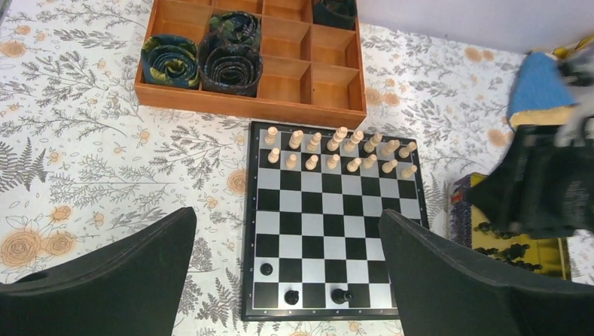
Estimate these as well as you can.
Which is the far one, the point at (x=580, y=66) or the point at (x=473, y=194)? the point at (x=473, y=194)
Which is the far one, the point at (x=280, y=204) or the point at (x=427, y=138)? the point at (x=427, y=138)
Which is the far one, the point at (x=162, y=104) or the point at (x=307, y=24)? the point at (x=307, y=24)
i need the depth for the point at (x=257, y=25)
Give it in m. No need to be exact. around 0.51 meters
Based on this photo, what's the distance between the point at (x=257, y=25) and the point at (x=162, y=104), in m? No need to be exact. around 0.19 meters
